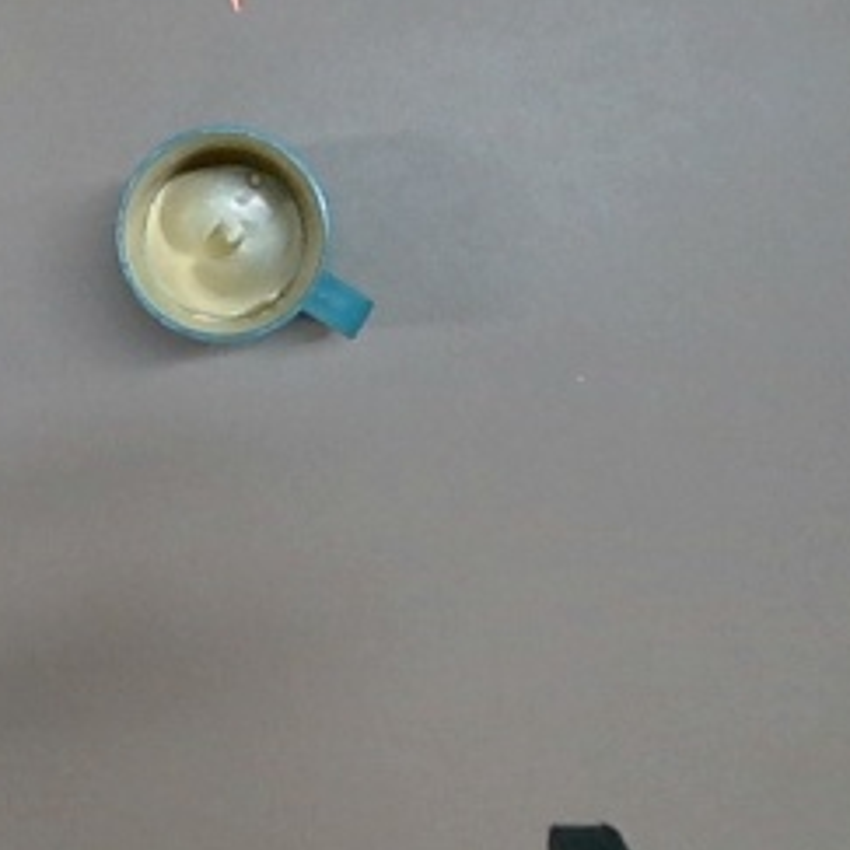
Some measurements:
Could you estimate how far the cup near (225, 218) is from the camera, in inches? 24.0in.
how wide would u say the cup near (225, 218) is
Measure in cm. 9.0cm.
